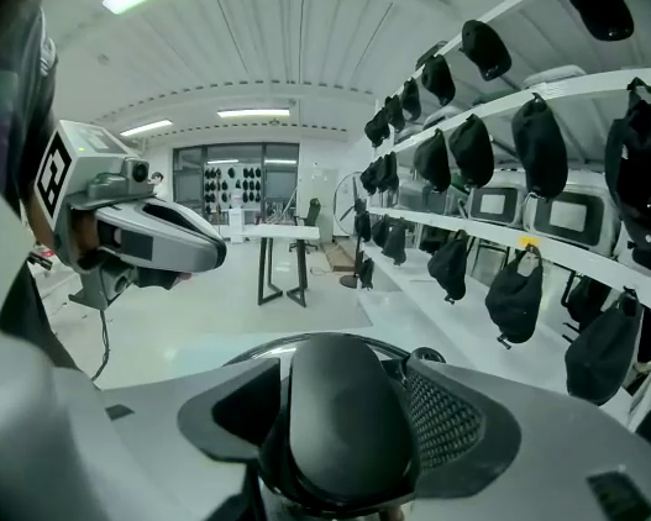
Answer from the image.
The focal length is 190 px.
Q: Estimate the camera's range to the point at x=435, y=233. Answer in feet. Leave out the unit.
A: 7.2
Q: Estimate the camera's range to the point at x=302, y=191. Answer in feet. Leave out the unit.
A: 13.8
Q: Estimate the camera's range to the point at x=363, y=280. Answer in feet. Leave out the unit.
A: 4.9
